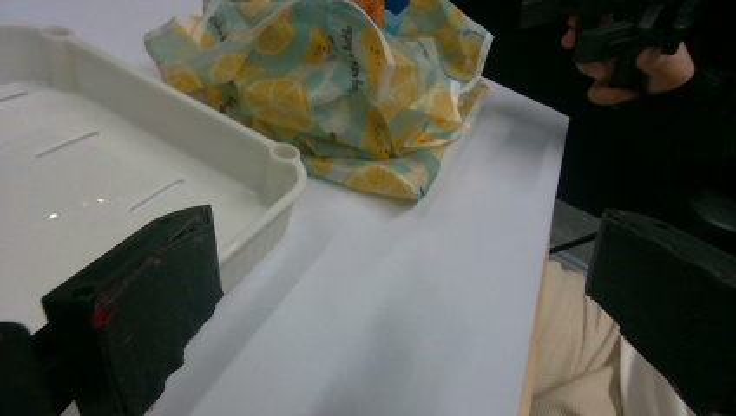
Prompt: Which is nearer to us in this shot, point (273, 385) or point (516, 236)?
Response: point (273, 385)

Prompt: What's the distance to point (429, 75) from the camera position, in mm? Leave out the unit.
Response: 229

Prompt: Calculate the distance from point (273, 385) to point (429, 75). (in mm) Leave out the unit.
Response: 188

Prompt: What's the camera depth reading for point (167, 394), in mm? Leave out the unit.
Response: 137

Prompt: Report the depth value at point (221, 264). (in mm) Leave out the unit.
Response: 144

